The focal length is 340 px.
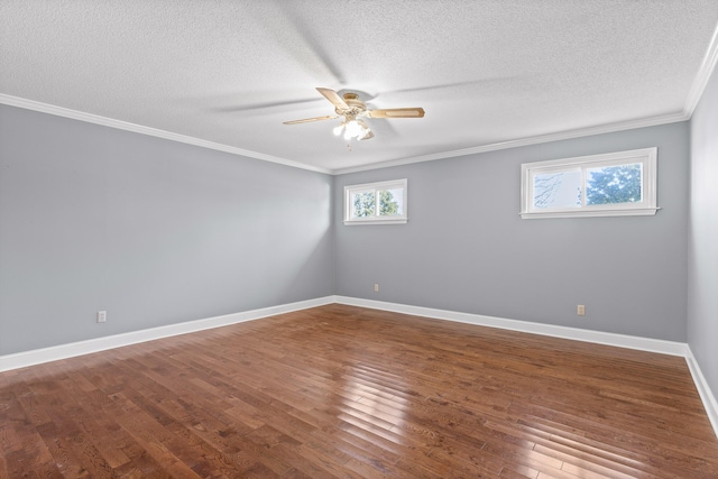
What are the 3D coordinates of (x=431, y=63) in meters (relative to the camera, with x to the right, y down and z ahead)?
(0.53, -1.29, 2.50)

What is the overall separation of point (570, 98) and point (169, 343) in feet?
15.9

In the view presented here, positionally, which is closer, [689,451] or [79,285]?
[689,451]

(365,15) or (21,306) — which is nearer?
(365,15)

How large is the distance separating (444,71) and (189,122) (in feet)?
9.44

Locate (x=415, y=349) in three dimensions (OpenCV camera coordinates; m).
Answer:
(0.62, 1.20, 3.73)

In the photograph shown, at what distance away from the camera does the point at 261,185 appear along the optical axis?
5359 millimetres

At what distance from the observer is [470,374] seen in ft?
9.95

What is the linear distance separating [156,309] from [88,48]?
2879 mm

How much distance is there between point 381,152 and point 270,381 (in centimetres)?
354

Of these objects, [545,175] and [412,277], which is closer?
[545,175]

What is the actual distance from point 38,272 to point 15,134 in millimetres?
1314

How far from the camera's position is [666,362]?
331 cm

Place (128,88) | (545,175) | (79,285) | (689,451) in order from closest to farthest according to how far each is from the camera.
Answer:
(689,451), (128,88), (79,285), (545,175)

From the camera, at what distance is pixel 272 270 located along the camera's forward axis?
547 centimetres

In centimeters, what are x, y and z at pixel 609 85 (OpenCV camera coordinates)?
(209, -128, 286)

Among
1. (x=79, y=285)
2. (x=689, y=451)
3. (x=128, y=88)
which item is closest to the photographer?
(x=689, y=451)

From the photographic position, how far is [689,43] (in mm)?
2213

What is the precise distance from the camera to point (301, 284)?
5.96 meters

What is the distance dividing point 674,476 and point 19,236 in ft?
16.9

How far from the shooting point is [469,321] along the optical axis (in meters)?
4.90

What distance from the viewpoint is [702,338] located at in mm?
2684

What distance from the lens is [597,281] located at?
3.96 metres
